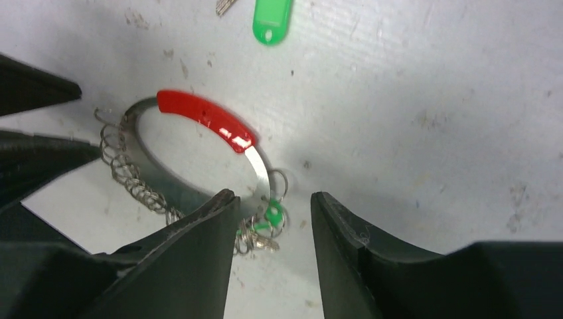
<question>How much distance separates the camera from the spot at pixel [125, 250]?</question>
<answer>Around 7.2 cm.</answer>
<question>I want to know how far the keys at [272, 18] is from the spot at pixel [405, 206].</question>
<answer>Around 13.9 cm.</answer>
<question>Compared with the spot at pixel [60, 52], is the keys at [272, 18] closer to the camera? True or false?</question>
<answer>True.</answer>
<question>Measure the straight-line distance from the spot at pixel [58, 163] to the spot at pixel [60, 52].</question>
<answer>Around 11.1 cm.</answer>
